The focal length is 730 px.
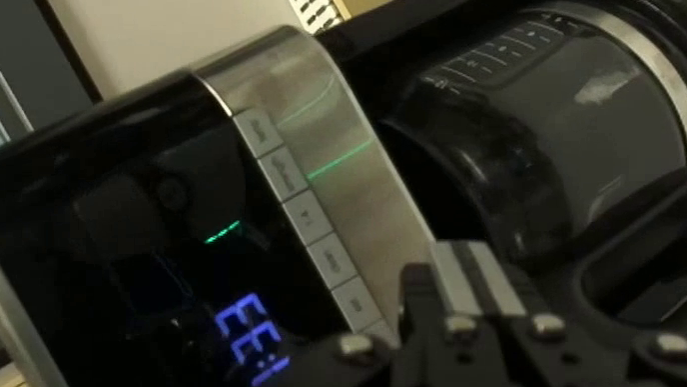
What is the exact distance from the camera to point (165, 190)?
0.23m

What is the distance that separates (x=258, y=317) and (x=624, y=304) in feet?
0.55

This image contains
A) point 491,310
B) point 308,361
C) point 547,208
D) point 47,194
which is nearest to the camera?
point 308,361

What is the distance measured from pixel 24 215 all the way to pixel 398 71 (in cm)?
19.4

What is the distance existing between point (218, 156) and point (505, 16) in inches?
8.12

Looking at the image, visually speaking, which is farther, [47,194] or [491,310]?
[47,194]

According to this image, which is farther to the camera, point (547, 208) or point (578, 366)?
point (547, 208)

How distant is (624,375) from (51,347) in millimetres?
157

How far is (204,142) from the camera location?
0.798 ft

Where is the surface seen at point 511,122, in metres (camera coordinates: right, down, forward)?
(0.076, -0.032, 0.333)

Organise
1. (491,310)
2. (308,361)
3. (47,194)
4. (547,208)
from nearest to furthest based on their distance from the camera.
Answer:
1. (308,361)
2. (491,310)
3. (47,194)
4. (547,208)

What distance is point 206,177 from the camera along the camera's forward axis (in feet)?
0.79

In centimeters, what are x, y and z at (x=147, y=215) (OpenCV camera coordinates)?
(-6.2, 0.7, 22.9)

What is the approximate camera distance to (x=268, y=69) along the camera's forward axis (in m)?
0.27

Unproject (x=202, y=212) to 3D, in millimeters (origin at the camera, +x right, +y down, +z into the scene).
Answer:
(-46, 6, 236)

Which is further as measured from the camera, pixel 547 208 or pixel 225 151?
pixel 547 208

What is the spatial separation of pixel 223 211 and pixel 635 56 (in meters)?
0.22

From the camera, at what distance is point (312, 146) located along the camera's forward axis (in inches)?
10.14

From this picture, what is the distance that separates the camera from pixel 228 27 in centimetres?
57.8

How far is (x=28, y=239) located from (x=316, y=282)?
91 mm

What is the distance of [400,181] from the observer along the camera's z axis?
0.888 feet

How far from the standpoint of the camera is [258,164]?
0.810 ft

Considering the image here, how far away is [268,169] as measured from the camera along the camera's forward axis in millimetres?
246
